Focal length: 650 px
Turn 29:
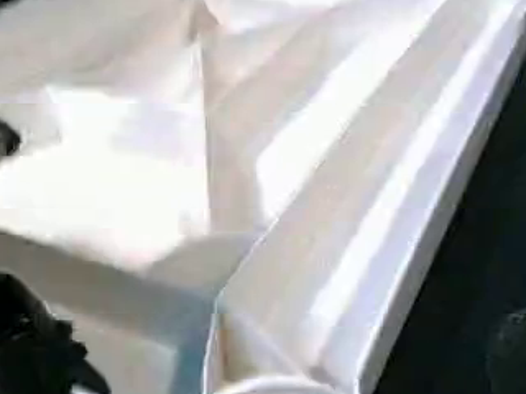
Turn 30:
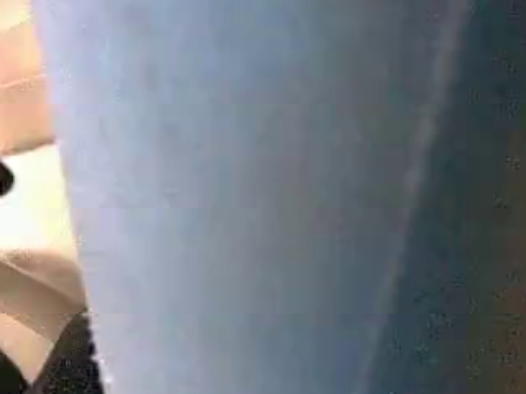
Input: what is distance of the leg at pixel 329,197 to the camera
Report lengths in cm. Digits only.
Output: 4.3
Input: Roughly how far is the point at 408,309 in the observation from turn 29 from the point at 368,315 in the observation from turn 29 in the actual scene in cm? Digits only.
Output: 5.1
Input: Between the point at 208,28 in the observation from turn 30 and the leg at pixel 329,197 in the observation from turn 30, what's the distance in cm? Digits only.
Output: 1.3
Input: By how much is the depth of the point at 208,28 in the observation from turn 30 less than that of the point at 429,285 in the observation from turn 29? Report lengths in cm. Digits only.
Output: 26.8
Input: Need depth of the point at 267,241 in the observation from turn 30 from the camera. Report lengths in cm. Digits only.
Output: 4.6
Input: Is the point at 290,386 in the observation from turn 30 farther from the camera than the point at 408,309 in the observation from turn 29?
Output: No
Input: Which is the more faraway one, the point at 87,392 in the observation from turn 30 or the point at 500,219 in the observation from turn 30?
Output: point at 87,392 in the observation from turn 30
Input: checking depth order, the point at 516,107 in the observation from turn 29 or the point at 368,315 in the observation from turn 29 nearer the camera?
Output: point at 368,315 in the observation from turn 29
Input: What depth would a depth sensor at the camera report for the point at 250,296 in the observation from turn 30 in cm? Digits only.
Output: 4.8
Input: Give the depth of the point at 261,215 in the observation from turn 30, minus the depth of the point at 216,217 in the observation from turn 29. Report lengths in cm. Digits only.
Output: -29.1
